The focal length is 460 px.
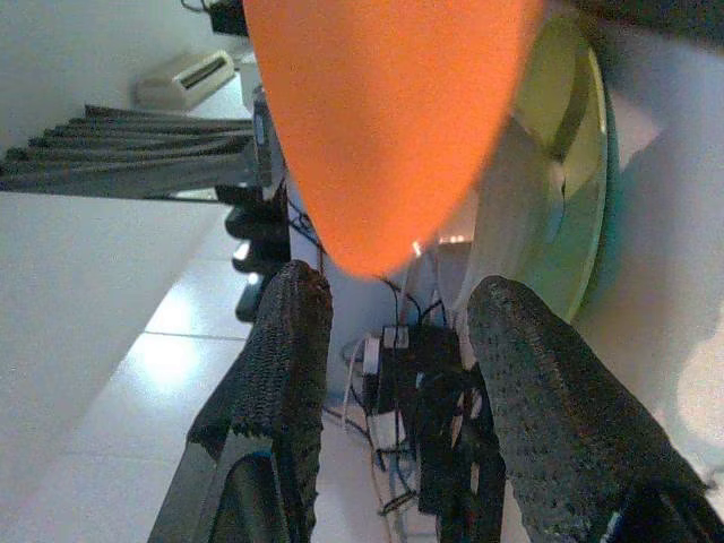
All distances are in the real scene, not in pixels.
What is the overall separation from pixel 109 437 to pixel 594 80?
0.840 metres

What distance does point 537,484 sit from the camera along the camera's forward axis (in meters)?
0.069

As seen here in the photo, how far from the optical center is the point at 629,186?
219 mm

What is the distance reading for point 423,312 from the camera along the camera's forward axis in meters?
0.641

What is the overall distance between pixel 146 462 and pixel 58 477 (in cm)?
12.9

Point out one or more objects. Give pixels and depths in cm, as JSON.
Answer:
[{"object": "pale green dish", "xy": [567, 171], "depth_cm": 28.0}]

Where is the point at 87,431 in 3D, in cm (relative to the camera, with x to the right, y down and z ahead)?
(-47.1, 25.2, 76.5)

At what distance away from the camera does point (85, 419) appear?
0.781 metres

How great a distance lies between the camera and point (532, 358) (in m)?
0.073

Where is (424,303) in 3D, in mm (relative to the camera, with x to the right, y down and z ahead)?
(83, 32, 641)

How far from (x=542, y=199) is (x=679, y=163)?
89 millimetres

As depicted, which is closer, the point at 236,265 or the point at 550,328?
the point at 550,328

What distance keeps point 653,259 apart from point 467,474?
11.14 inches

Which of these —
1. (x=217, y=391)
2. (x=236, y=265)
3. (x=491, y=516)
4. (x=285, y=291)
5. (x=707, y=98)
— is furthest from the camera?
(x=236, y=265)

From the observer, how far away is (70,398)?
81.1 cm

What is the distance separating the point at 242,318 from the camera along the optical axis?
74.5cm

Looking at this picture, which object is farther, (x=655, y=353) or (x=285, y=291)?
(x=655, y=353)

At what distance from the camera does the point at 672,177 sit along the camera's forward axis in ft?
0.617
